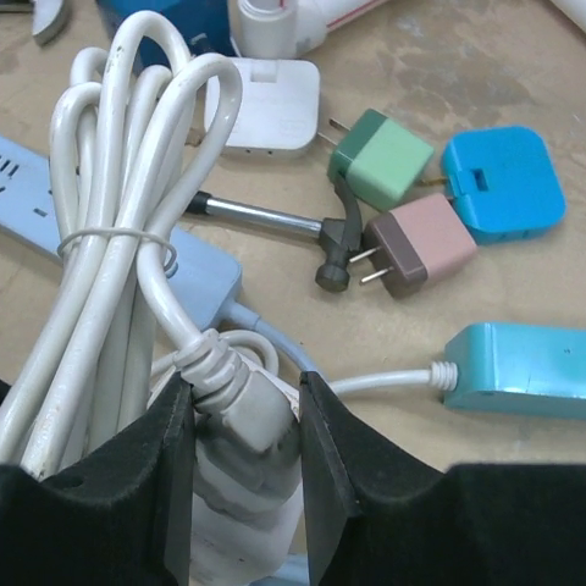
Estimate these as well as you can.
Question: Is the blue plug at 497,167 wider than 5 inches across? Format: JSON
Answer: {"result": false}

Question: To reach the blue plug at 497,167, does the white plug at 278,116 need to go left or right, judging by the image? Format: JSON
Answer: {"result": "right"}

